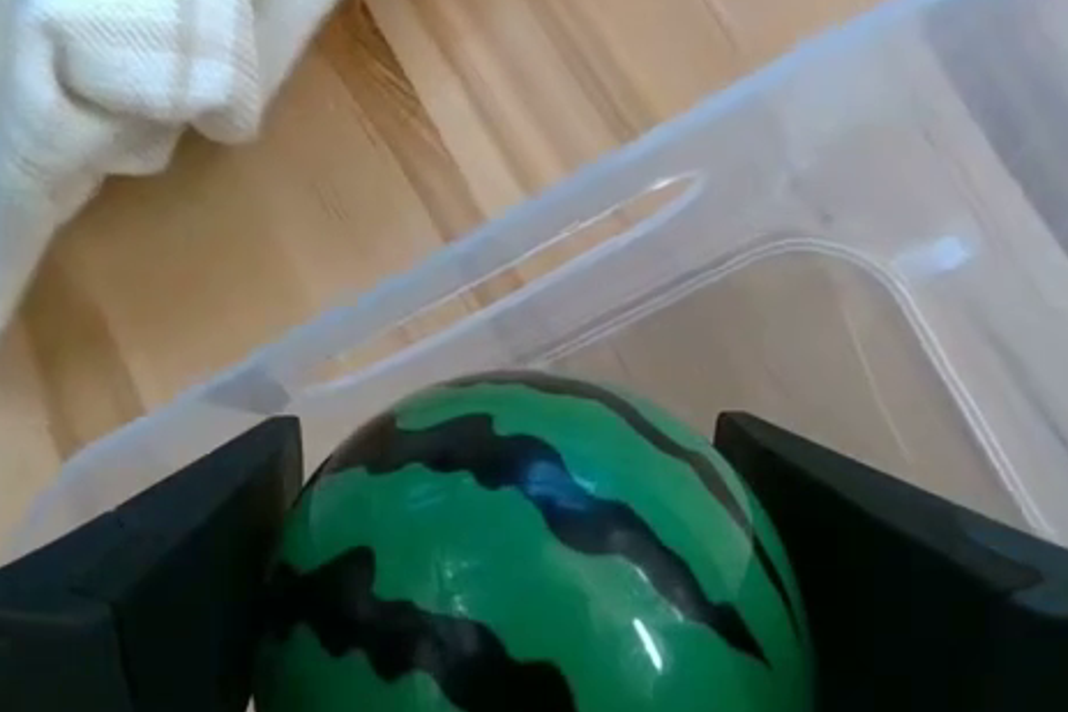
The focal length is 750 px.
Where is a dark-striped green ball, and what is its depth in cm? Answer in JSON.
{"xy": [531, 579], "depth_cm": 6.6}
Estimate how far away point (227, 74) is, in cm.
12.0
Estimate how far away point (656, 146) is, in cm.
15.0
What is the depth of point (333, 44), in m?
0.169
